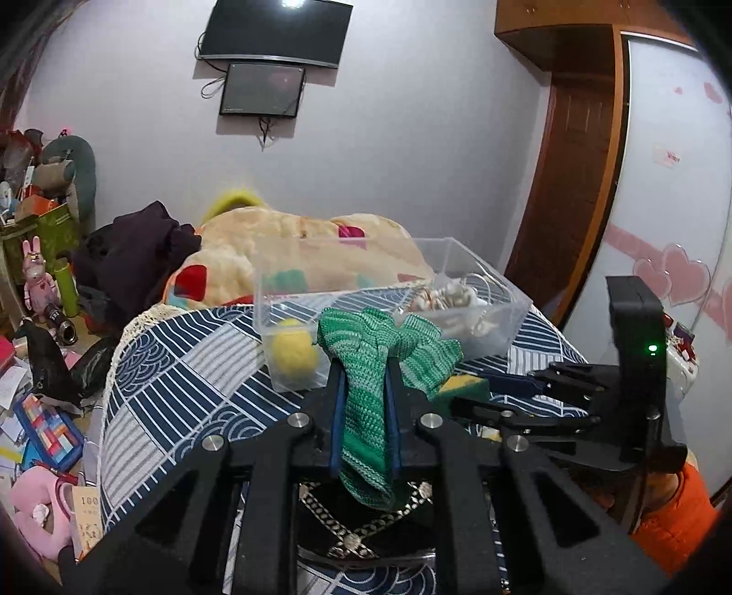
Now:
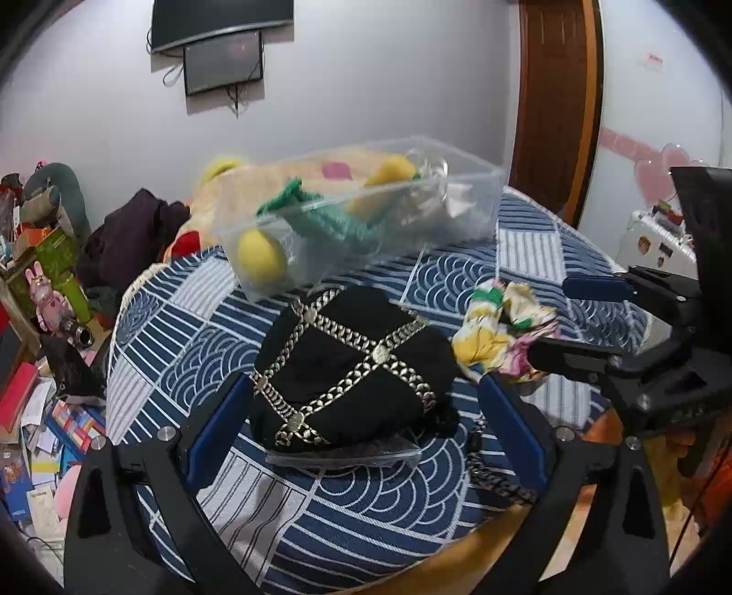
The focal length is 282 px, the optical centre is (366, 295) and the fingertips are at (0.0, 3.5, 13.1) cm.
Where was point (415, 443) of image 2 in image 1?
[431, 549]
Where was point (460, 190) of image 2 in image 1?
[491, 312]
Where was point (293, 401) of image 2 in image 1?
[348, 522]
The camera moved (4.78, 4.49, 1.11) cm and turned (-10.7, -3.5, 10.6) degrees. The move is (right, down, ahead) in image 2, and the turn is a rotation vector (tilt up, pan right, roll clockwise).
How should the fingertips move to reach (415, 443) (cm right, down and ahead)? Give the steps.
In image 1: (431, 549)
Lens distortion: too large to triangulate
Depth by eye ~ 12.7 cm
Right of the camera ~ 2.5 cm
Down from the camera ~ 7.4 cm
From the fingertips = (right, down, depth) - fingertips = (2.5, 7.4, 12.7) - (0.0, 3.5, 13.1) = (2.5, 3.9, -0.4) cm
Between the fingers? no
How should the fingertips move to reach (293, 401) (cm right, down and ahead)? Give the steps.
In image 1: (348, 522)
Lens distortion: too large to triangulate
Depth by eye ~ 11.5 cm
Right of the camera ~ -3.2 cm
Down from the camera ~ 4.6 cm
From the fingertips = (right, down, depth) - fingertips = (-3.2, 4.6, 11.5) - (0.0, 3.5, 13.1) = (-3.2, 1.1, -1.6) cm
Between the fingers? maybe
